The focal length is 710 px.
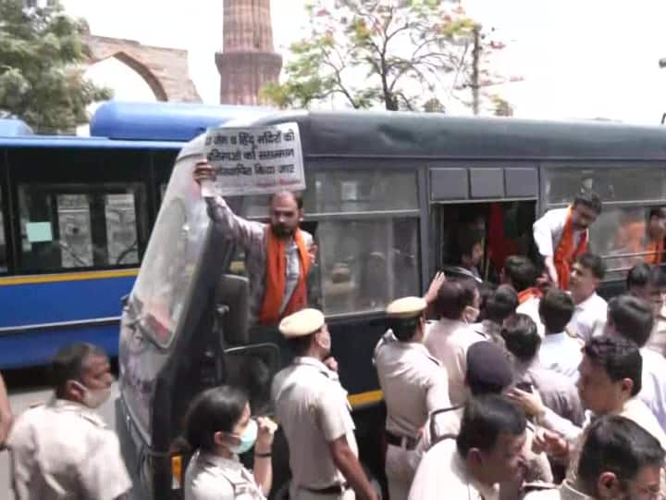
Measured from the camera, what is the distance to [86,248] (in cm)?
762

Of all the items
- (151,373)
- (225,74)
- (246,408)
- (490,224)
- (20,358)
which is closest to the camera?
(246,408)

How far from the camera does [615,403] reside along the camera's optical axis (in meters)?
2.47

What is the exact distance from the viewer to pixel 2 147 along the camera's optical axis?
7.13m

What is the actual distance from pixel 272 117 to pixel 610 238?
318 centimetres

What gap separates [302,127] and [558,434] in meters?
2.18

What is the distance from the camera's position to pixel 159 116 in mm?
8117

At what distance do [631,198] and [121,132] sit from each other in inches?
210

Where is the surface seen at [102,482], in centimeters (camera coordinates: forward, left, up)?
(267, 86, -87)

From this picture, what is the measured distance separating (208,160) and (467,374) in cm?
179

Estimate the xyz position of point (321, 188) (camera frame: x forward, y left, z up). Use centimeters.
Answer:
(411, 7, 35)

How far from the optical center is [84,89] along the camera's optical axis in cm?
1504

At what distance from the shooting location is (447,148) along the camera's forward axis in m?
4.62

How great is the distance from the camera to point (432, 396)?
3.27 meters

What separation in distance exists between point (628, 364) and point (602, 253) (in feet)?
11.1

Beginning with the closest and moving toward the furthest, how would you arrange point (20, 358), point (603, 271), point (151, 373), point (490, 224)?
point (151, 373), point (603, 271), point (490, 224), point (20, 358)

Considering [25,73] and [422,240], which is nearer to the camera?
[422,240]

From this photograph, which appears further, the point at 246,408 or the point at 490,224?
the point at 490,224

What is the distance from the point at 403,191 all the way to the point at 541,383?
1665 mm

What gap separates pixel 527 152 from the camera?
5.08 meters

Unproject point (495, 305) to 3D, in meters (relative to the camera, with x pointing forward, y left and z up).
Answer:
(4.04, -0.92, -0.31)

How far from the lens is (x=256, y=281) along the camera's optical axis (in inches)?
149

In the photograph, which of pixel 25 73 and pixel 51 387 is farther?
pixel 25 73
